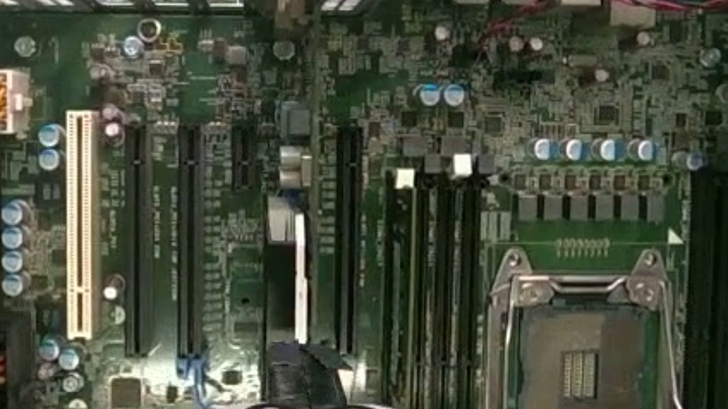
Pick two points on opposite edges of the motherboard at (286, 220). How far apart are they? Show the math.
Real size ~ 27.3 cm
Edge pixels: (3, 215), (691, 228)
Size in pixels = sqrt((691 - 3)**2 + (228 - 215)**2) = 688 px
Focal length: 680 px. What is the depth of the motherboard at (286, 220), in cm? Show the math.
Distance = focal length * real size / size in pixels = 680 * 27.3 / 688 = 27.0 cm
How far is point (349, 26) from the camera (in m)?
0.265
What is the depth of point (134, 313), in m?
0.263
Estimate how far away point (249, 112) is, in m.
0.265
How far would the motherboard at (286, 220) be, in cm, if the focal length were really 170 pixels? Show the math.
Distance = focal length * real size / size in pixels = 170 * 27.3 / 688 = 6.7 cm
